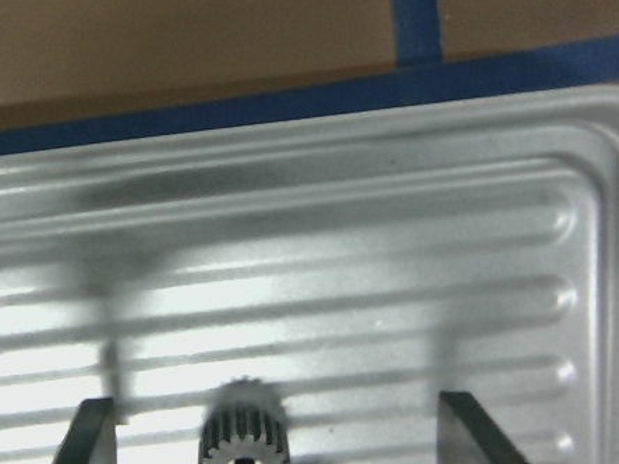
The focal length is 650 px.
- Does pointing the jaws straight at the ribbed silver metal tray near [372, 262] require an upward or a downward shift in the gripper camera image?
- Should be up.
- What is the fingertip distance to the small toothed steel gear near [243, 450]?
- Approximately 1.8 centimeters.
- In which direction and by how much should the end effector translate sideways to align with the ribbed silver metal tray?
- I'd say 2.1 centimeters to the right.
